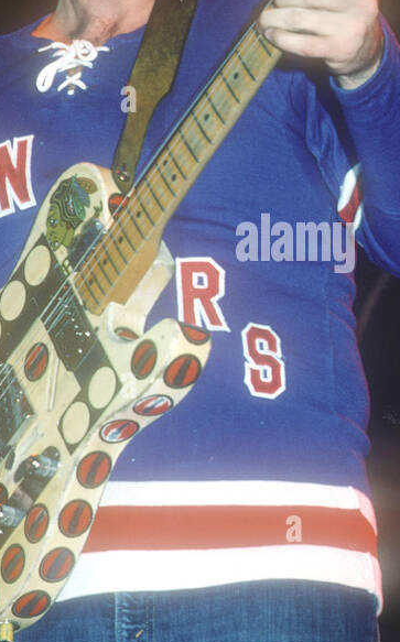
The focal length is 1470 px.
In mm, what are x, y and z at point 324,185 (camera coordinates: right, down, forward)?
(148, -161, 1736)

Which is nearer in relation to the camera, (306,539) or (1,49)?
(306,539)

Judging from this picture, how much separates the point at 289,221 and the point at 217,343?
0.17m

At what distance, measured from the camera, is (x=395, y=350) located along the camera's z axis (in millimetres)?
1856

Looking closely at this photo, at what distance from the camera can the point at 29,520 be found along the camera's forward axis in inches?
65.7

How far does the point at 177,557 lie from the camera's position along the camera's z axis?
5.36 feet

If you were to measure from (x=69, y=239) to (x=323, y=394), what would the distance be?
35 centimetres

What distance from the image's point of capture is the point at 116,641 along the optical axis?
1.63 meters

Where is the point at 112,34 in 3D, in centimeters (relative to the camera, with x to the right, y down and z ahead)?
(-11, -36, 186)

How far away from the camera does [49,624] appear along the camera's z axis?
1668mm

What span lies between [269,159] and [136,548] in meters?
0.48

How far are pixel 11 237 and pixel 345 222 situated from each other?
1.33ft

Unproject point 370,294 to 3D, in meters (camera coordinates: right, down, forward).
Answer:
(0.21, -0.03, 1.79)

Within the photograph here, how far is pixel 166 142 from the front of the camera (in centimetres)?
168

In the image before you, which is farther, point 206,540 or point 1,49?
point 1,49

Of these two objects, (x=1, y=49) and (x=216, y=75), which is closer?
(x=216, y=75)

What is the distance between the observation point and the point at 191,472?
65.5 inches

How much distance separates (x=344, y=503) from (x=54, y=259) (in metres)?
0.44

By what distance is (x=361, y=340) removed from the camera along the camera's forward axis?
179cm

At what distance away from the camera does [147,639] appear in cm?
161
